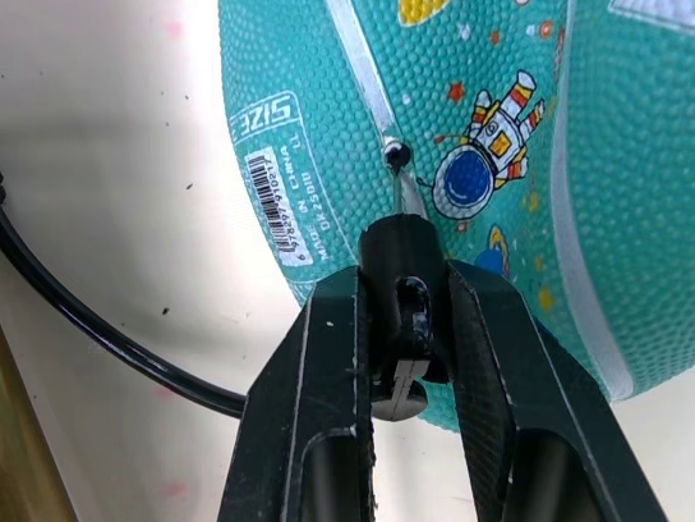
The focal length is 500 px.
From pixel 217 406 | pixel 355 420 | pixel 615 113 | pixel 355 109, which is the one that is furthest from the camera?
pixel 217 406

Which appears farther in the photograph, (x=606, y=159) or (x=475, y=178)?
(x=475, y=178)

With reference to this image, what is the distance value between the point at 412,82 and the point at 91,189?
0.143m

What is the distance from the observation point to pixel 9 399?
0.162 metres

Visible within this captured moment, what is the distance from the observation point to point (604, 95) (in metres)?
0.089

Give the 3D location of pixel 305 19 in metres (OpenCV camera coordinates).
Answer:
(-0.009, -0.053, 0.108)

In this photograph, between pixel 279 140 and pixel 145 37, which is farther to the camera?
pixel 145 37

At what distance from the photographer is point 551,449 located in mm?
60

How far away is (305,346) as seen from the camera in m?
0.073

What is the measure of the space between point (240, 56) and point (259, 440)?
0.094 metres

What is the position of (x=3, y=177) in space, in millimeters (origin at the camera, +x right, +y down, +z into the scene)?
(-121, -29, 174)

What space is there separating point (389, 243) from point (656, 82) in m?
0.053

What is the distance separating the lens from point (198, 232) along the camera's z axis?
20.0 cm

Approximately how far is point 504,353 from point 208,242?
0.505ft

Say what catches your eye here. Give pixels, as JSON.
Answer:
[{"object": "needle", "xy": [403, 179]}]

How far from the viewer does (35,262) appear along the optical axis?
0.558 feet

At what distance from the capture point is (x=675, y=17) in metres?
0.079

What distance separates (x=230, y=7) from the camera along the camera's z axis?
0.122 m
